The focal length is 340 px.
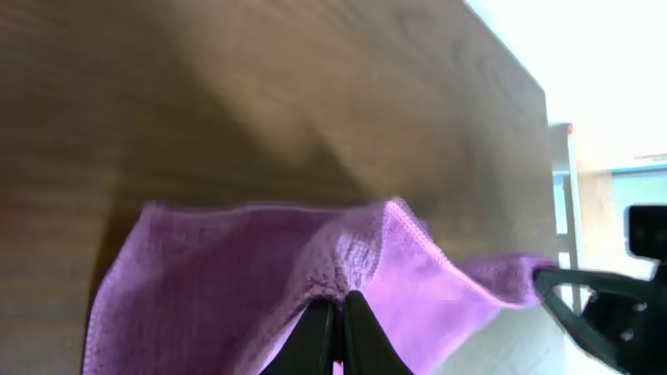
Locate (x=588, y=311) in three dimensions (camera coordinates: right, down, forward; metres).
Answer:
(0.187, 0.092, 0.249)

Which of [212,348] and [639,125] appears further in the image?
[639,125]

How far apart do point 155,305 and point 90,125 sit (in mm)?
86

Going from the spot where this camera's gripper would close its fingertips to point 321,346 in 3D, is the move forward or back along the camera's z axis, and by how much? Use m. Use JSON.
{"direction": "back", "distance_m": 0.032}

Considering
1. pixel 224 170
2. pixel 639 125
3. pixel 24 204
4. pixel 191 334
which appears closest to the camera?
pixel 24 204

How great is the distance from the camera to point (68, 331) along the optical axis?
0.135 metres

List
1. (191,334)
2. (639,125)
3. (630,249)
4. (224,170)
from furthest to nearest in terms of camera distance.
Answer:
(639,125) > (630,249) > (224,170) > (191,334)

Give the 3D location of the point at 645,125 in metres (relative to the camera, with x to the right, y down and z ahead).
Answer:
(1.008, -0.205, 1.091)

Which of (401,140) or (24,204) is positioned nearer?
(24,204)

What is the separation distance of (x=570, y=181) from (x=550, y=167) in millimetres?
296

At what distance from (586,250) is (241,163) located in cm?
130.6

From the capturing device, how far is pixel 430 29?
1.301ft

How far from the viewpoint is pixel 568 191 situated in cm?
106.7

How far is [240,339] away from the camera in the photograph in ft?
0.608

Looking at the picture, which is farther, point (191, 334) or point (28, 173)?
point (191, 334)

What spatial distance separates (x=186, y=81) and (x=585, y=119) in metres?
1.217

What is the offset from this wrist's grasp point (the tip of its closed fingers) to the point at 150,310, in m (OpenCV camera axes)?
(-0.085, 0.023, 0.060)

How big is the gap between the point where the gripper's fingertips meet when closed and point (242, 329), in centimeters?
11.3

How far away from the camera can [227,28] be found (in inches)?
7.81

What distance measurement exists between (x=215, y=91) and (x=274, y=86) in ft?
0.142

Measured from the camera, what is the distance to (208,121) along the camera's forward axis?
186mm

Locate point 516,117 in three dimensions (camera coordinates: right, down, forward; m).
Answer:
(0.344, -0.136, 0.642)

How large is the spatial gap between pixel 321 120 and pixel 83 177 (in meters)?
0.152

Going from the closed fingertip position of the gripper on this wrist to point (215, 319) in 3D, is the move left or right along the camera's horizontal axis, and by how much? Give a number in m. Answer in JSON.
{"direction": "left", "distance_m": 0.063}

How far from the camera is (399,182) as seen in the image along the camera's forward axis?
324 mm

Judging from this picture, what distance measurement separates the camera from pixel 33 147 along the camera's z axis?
13.1 centimetres

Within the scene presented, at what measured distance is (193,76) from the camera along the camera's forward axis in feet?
0.595
